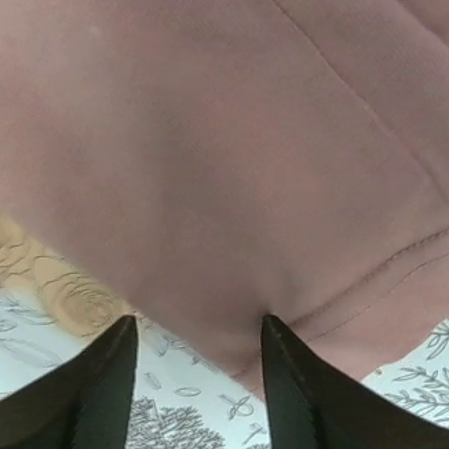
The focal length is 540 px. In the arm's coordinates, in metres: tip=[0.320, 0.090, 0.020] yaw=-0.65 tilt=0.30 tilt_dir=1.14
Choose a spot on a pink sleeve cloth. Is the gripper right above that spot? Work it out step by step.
Pink sleeve cloth: at (317, 123)
Going straight down, the gripper lands at: (199, 315)
Gap right in the picture ≈ 0.026 m
Gap up in the picture ≈ 0.056 m
Picture right, in the arm's axes = (cos(yaw), sin(yaw)) = (cos(-0.65), sin(-0.65)) = (0.796, -0.605)
Picture up, in the arm's axes = (-sin(yaw), cos(yaw)) = (0.605, 0.796)
Move = gap right × picture right + gap up × picture up = 0.026 × (0.796, -0.605) + 0.056 × (0.605, 0.796) = (0.055, 0.029) m
Target = tip + move = (0.320, 0.090) + (0.055, 0.029) = (0.375, 0.119) m
Distance to move = √(0.055² + 0.029²) = 0.062 m
Lined up (within 0.02 m)? 0.062 ≥ 0.02, so no
